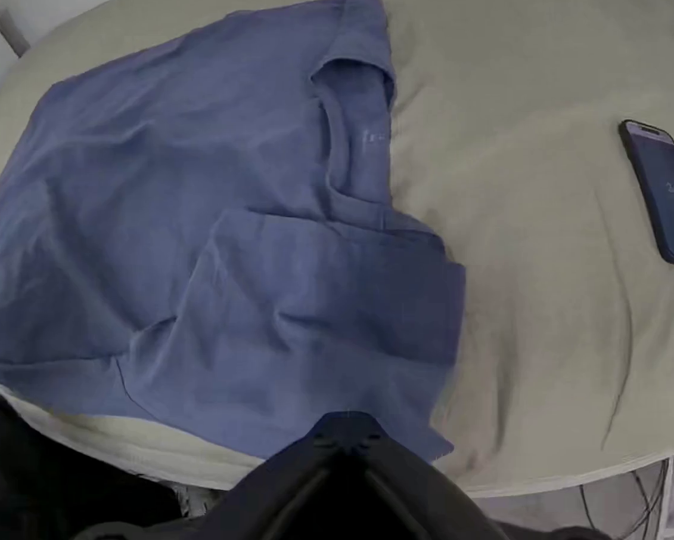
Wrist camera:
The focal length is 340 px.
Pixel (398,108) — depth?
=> The depth is 26.5 centimeters.
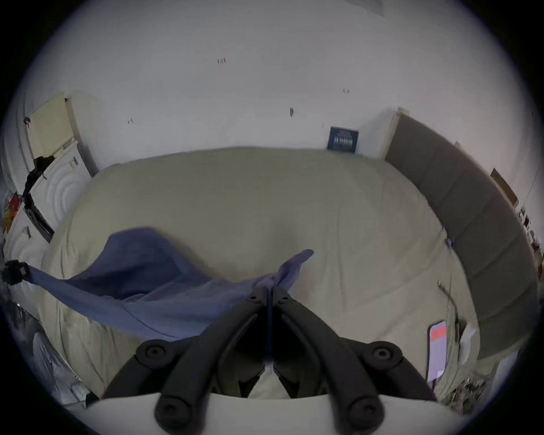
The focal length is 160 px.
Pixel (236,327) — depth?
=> The depth is 6.2 centimeters.
